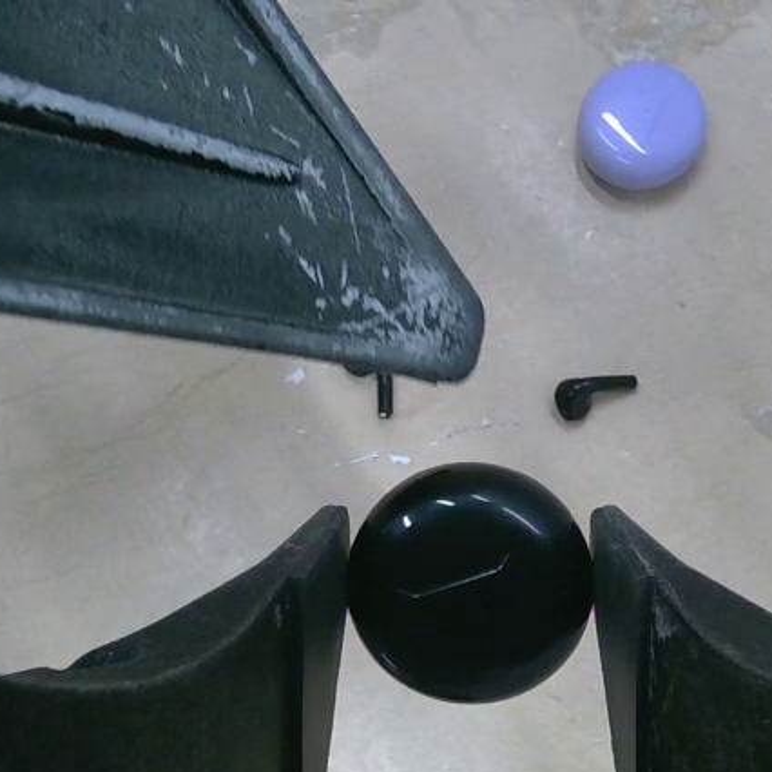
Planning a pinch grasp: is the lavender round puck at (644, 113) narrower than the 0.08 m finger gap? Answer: yes
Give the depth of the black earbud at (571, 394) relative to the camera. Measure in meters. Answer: 0.269 m
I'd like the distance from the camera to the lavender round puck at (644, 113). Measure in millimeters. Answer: 267 mm
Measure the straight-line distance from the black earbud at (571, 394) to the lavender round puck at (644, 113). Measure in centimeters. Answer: 11.0 cm
